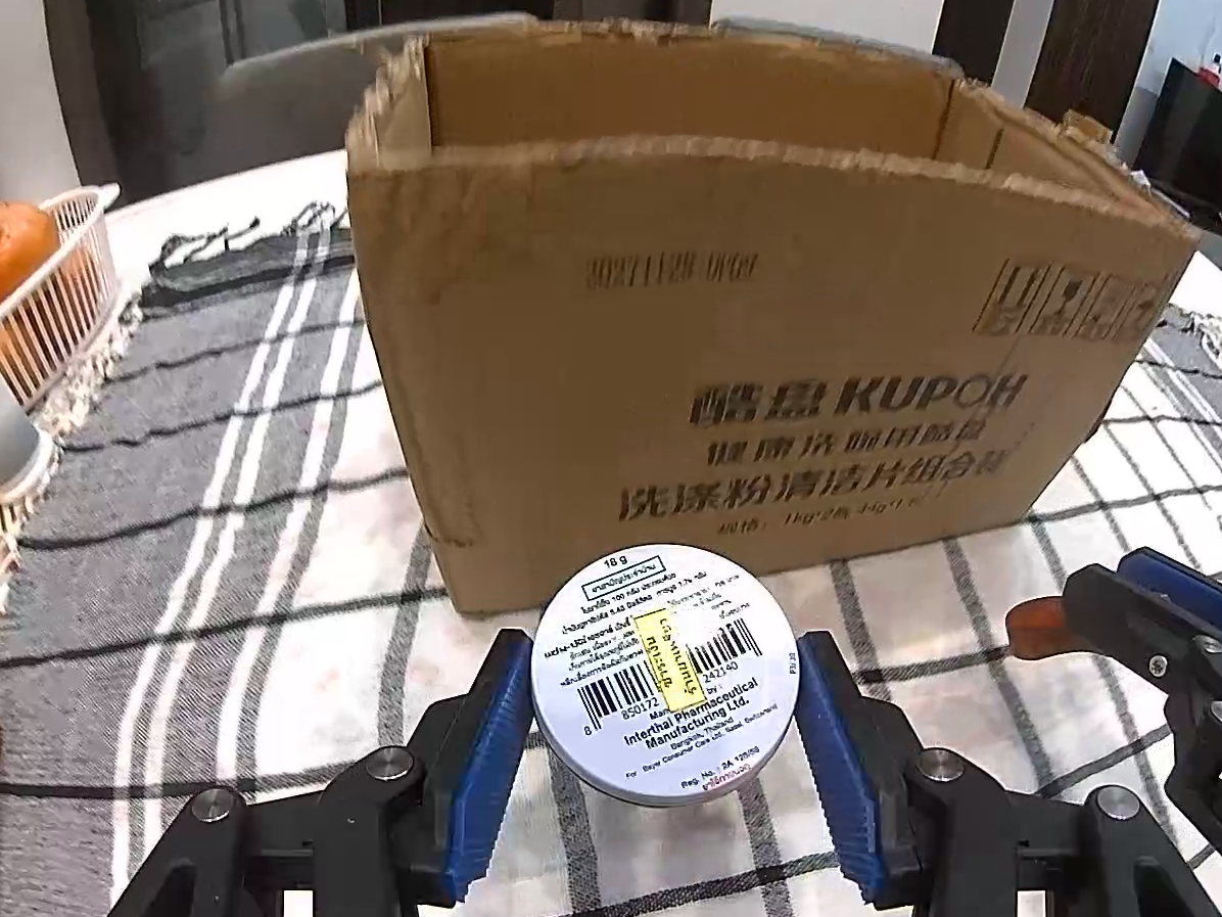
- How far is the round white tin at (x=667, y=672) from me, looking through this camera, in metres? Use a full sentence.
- The camera is separated from the round white tin at (x=667, y=672) by 0.107 m.
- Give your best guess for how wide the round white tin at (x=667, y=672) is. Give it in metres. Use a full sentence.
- A grasp on the round white tin at (x=667, y=672) requires a jaw opening of about 0.047 m.
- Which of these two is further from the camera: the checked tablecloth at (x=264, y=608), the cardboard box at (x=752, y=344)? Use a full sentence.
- Depth comparison of the checked tablecloth at (x=264, y=608) and the cardboard box at (x=752, y=344): the farther is the checked tablecloth.
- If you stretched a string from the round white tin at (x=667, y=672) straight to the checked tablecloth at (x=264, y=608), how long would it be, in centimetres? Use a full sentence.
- From the round white tin at (x=667, y=672) to the checked tablecloth at (x=264, y=608) it is 16.7 cm.
